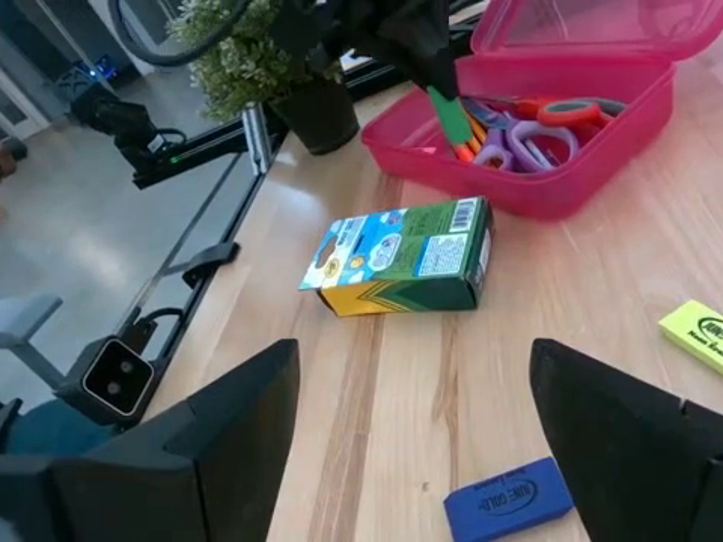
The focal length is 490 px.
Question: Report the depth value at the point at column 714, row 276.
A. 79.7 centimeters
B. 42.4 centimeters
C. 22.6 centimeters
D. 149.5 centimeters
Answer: C

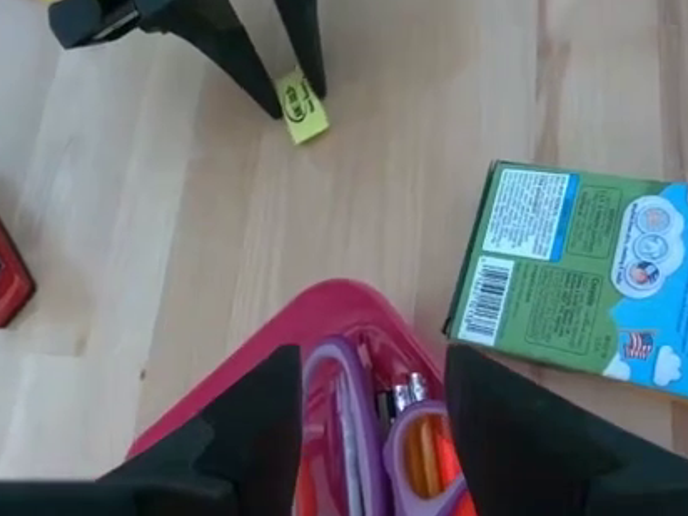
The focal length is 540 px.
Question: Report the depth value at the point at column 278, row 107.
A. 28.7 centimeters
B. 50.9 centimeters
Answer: A

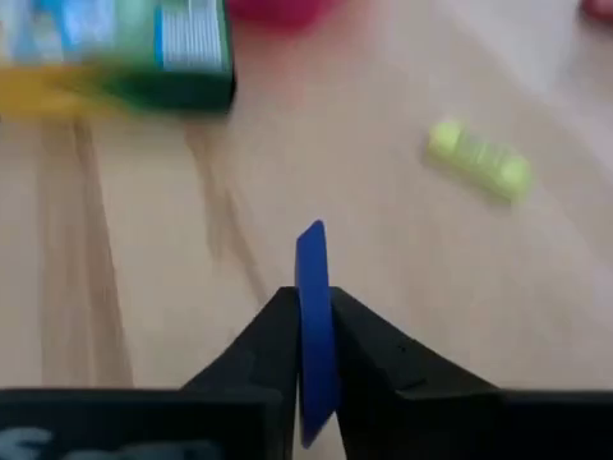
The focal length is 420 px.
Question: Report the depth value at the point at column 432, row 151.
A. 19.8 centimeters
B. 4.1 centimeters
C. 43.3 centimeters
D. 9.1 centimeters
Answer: A

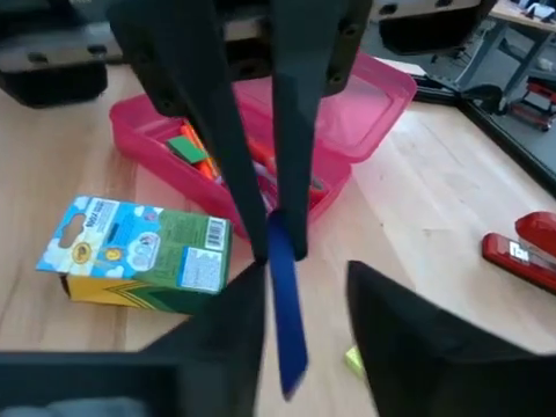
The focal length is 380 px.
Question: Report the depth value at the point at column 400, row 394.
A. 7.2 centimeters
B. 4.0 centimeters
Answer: A

